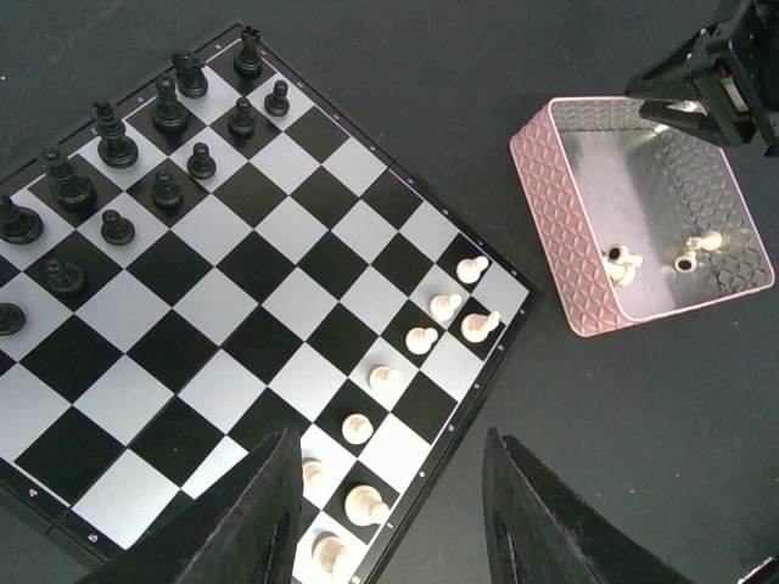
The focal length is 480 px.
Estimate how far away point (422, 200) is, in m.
0.32
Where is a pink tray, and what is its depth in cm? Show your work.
Pixel: (610, 177)
Edges: (603, 98), (676, 313)
Span in the image = √((676 - 603)² + (313 - 98)²) = 227 px
True span ≈ 18.4 cm
Distance = focal length × true span / span in the image = 480 × 18.4 / 227 = 38.9 cm
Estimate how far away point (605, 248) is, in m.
0.38
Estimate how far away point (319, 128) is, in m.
0.31
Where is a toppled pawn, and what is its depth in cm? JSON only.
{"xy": [276, 104], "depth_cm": 29.6}
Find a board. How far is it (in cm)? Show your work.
Pixel: (252, 304)
Edges: (17, 167), (414, 515)
Span in the image = √((414 - 17)² + (515 - 167)²) = 528 px
True span ≈ 28.0 cm
Distance = focal length × true span / span in the image = 480 × 28.0 / 528 = 25.5 cm
